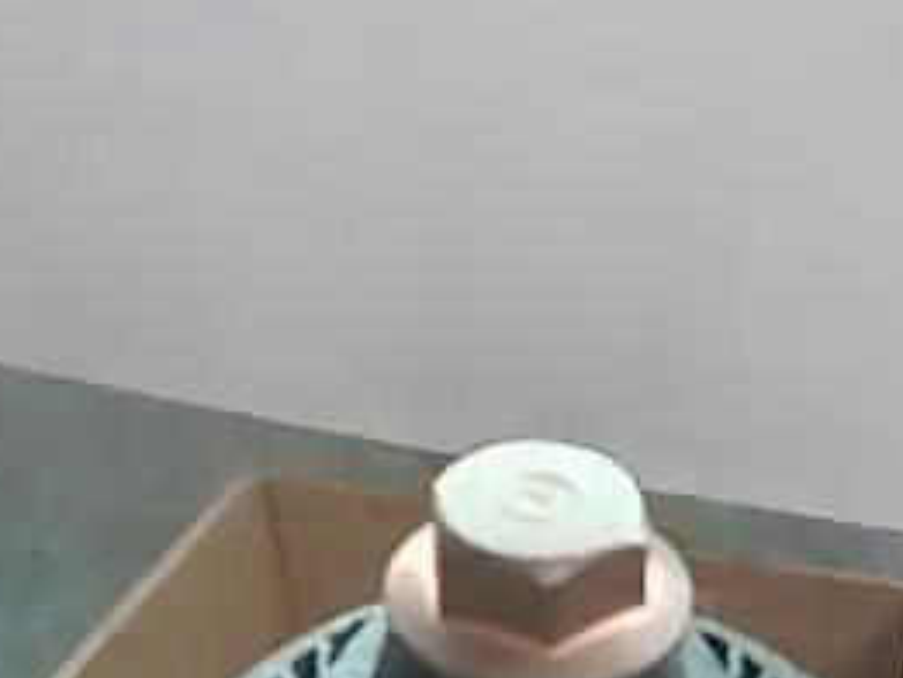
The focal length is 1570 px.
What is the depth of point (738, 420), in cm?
48.6
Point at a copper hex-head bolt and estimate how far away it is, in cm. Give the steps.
Location: (537, 520)
Opposite edges: (437, 543), (648, 543)
Span in pixels = 648 - 437 = 211 px
Real span ~ 1.5 cm
Depth = focal length * real span / span in pixels = 1570 * 1.5 / 211 = 11.2 cm
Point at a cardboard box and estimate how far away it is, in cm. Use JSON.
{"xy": [285, 555], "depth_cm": 42.9}
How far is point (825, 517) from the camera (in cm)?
49.6
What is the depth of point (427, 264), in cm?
49.6
